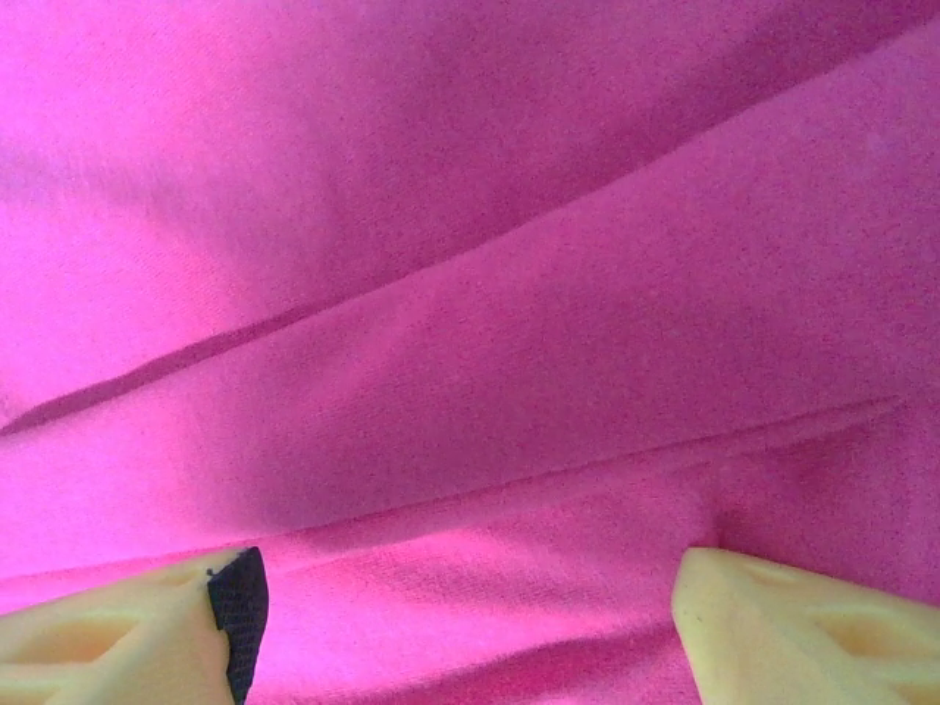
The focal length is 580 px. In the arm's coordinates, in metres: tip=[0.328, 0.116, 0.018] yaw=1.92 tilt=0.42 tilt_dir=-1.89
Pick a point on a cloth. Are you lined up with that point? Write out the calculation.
Cloth: at (475, 309)
Spot straight below the gripper: (486, 557)
Offset right in the picture ~ -0.001 m
Offset up in the picture ~ 0.042 m
Picture right, in the arm's axes = (cos(yaw), sin(yaw)) = (cos(1.92), sin(1.92)) = (-0.342, 0.940)
Picture up, in the arm's axes = (-sin(yaw), cos(yaw)) = (-0.940, -0.342)
Move = offset right * picture right + offset up * picture up = -0.001 * (-0.342, 0.940) + 0.042 * (-0.940, -0.342) = (-0.039, -0.015) m
Goal = tip + move = (0.328, 0.116) + (-0.039, -0.015) = (0.289, 0.101) m
Distance to move = sqrt((-0.039)**2 + (-0.015)**2) = 0.042 m
Lined up (within 0.02 m)? 0.042 >= 0.02, so no
